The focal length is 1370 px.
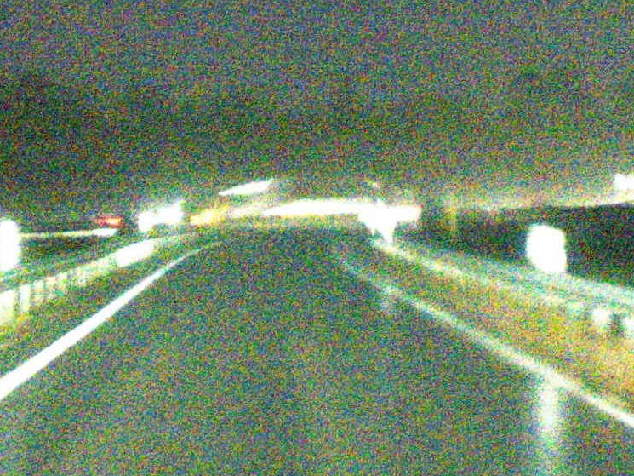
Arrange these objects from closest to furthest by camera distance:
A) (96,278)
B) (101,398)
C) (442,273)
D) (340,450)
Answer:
(340,450) < (101,398) < (96,278) < (442,273)

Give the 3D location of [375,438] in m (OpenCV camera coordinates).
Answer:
(0.41, 1.33, 9.67)

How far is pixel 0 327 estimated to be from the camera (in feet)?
57.2

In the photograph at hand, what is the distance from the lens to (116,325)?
18641 mm

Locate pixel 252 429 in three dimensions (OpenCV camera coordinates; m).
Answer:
(-0.47, 1.31, 9.92)

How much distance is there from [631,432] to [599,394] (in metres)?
0.85

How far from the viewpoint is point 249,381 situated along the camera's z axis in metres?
12.8

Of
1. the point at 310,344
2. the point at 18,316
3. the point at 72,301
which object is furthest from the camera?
the point at 72,301

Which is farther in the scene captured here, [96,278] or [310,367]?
[96,278]

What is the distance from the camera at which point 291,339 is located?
16892mm

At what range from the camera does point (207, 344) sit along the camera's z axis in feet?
53.0

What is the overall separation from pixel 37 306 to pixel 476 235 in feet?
139

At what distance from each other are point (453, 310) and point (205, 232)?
40.6 meters

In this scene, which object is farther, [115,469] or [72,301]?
[72,301]

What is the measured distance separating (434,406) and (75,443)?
10.6 ft

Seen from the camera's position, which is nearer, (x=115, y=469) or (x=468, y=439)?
(x=115, y=469)

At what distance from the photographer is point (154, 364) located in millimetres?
13805

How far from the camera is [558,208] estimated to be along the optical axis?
1876cm

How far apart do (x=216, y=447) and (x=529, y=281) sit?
1068 centimetres

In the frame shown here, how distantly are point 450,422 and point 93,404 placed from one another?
113 inches

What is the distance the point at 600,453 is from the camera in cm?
918

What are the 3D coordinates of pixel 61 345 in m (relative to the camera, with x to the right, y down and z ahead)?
(-2.89, 1.15, 15.49)

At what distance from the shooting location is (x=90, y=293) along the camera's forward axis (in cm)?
2595
